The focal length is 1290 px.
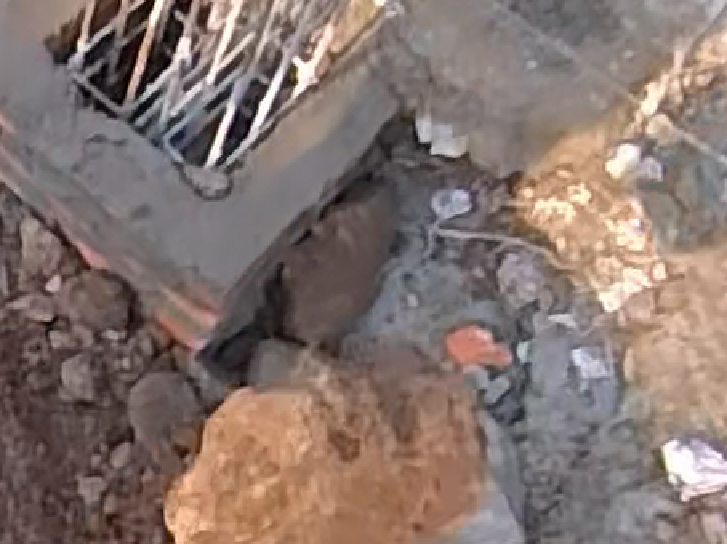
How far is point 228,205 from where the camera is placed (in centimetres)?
131.6

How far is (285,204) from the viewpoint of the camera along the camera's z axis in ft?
4.34

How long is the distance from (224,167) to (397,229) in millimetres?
294

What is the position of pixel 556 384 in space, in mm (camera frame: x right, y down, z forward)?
(209, 123, 1472)

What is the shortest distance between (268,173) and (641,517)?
1.624 ft

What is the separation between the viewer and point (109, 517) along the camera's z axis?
1.32 meters

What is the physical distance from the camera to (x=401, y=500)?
86.5 centimetres

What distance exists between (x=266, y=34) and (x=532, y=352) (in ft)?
1.55

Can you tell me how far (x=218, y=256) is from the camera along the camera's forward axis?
1305 millimetres

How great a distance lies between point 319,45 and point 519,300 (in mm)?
384

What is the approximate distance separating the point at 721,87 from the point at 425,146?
31.7cm

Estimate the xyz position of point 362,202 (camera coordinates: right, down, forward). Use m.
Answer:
(-0.002, -0.080, 1.477)

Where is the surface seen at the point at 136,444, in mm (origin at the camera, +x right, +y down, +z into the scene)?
(-243, 185, 1375)

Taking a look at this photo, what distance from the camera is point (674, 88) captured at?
55.44 inches

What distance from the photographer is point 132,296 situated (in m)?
1.42

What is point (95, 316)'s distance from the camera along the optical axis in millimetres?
1409

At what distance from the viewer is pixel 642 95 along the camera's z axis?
4.545ft
